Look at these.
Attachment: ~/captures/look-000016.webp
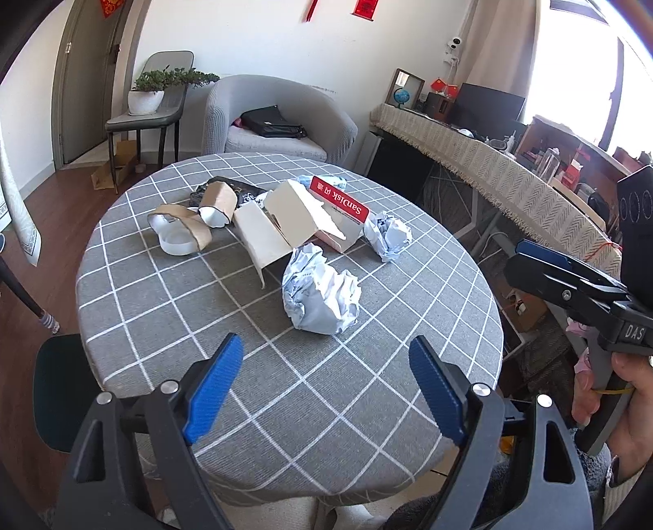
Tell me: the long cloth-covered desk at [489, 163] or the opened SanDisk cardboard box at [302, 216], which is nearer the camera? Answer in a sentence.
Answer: Between the long cloth-covered desk at [489, 163] and the opened SanDisk cardboard box at [302, 216], the lens is nearest to the opened SanDisk cardboard box.
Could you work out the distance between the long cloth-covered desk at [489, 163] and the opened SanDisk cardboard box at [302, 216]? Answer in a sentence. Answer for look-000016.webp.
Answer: The actual distance between the long cloth-covered desk at [489, 163] and the opened SanDisk cardboard box at [302, 216] is close to 907mm.
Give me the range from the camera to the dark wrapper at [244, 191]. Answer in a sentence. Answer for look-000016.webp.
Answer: The dark wrapper at [244, 191] lies at roughly 254mm from the camera.
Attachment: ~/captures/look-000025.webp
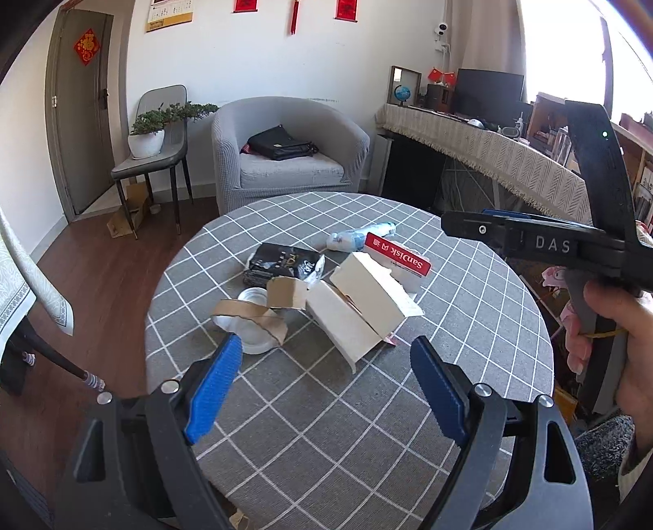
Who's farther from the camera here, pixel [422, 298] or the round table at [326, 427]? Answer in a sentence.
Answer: Between the round table at [326, 427] and pixel [422, 298], the one that lies farther from the camera is pixel [422, 298].
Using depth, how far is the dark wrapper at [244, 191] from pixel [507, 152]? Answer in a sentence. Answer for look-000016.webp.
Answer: The Euclidean distance from the dark wrapper at [244, 191] to pixel [507, 152] measures 990mm.
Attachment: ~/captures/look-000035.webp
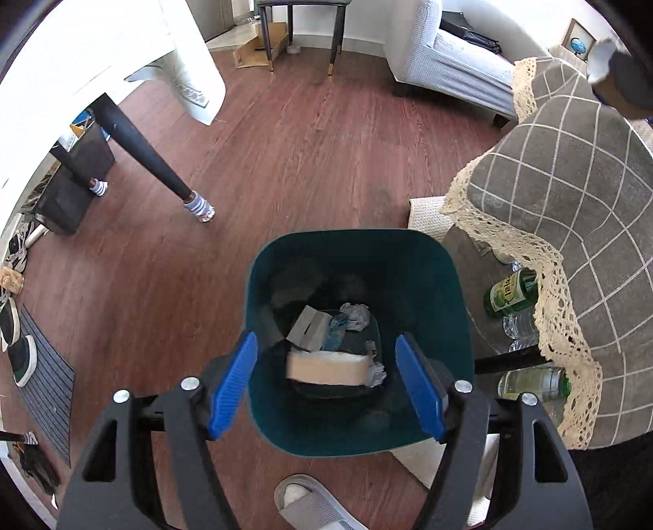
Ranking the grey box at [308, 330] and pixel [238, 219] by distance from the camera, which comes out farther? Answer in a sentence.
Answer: Between pixel [238, 219] and the grey box at [308, 330], the one that lies farther from the camera is pixel [238, 219].
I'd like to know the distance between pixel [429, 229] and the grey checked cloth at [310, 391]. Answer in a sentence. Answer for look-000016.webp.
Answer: The distance separating pixel [429, 229] and the grey checked cloth at [310, 391] is roughly 318mm.
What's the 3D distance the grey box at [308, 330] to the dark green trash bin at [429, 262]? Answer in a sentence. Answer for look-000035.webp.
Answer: Measured in 3D, the distance from the grey box at [308, 330] to the dark green trash bin at [429, 262] is 253mm.
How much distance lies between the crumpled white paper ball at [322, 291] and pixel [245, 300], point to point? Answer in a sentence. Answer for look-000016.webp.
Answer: As the crow flies, the crumpled white paper ball at [322, 291] to pixel [245, 300] is 60mm.
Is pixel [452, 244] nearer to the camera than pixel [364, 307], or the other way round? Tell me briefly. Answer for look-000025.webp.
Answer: Depth-wise, of pixel [364, 307] and pixel [452, 244], the nearer is pixel [364, 307].
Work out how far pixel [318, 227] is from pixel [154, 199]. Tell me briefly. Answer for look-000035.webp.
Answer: From pixel [318, 227] to pixel [154, 199] it is 509mm.
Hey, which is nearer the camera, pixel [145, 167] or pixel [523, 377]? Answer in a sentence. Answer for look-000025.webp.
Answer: In the comparison between pixel [145, 167] and pixel [523, 377], the closer to the camera is pixel [523, 377].
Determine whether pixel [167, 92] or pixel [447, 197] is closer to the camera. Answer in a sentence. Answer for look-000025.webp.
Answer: For pixel [167, 92] versus pixel [447, 197], closer to the camera is pixel [167, 92].
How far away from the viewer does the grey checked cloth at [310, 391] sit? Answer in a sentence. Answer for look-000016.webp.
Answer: Seen from the camera, the grey checked cloth at [310, 391] lies at a depth of 136mm.
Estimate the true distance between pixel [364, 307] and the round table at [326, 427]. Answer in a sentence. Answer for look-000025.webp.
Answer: The vector from pixel [364, 307] to the round table at [326, 427] has a length of 93mm.
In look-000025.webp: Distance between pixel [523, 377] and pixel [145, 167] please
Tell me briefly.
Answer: The distance of pixel [523, 377] from pixel [145, 167] is about 1452mm.
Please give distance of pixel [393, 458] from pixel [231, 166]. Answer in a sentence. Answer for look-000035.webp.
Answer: The direct distance between pixel [393, 458] and pixel [231, 166] works out to 844mm.
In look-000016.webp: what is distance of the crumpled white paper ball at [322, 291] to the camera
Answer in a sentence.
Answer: The estimated depth of the crumpled white paper ball at [322, 291] from the camera is 153mm.
